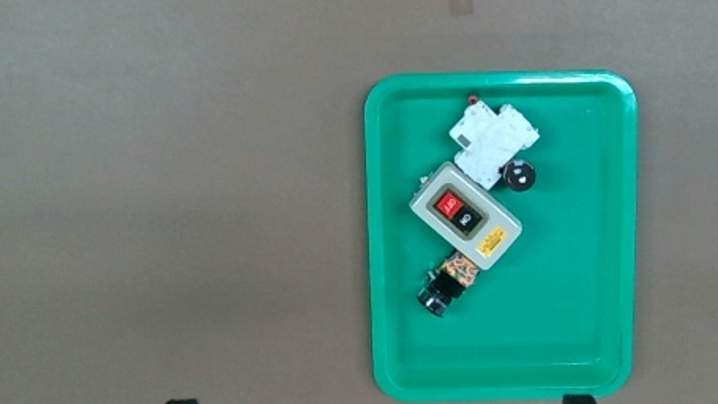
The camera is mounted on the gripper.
<question>In this image, is the green tray at column 542, row 327 narrower than 20 centimetres?</question>
<answer>no</answer>
<question>Let me know the depth of the green tray at column 542, row 327.</question>
<answer>64.2 centimetres</answer>
